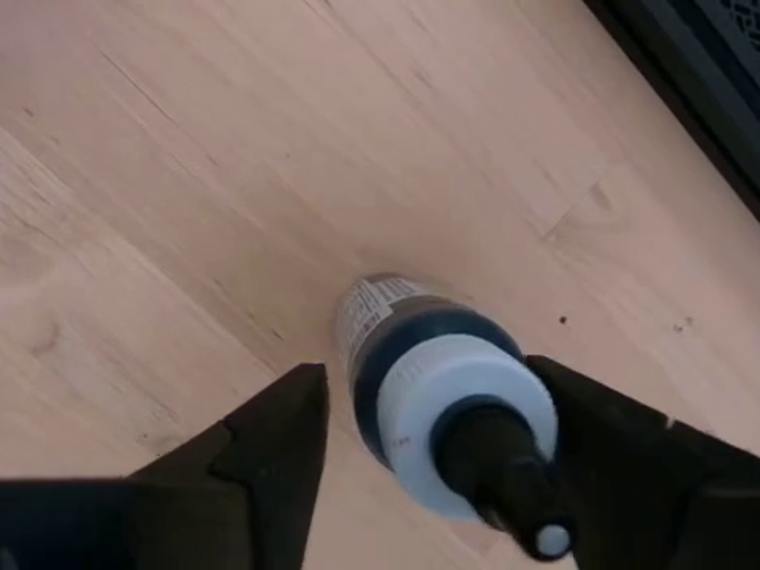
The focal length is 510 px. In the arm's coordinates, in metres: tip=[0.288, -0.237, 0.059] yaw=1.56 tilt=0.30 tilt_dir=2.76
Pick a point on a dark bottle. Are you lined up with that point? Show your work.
Dark bottle: at (433, 372)
Where the gripper would land: (427, 373)
Error right in the picture ≈ -0.007 m
Error up in the picture ≈ 0.009 m
Picture right, in the arm's axes = (cos(yaw), sin(yaw)) = (cos(1.56), sin(1.56)) = (0.011, 1.000)
Picture up, in the arm's axes = (-sin(yaw), cos(yaw)) = (-1.000, 0.011)
Move = error right · picture right + error up · picture up = -0.007 · (0.011, 1.000) + 0.009 · (-1.000, 0.011) = (-0.009, -0.007) m
Target = tip + move = (0.288, -0.237) + (-0.009, -0.007) = (0.279, -0.244) m
Length of the move = √((-0.009)² + (-0.007)²) = 0.011 m
Lined up (within 0.02 m)? 0.011 < 0.02, so yes
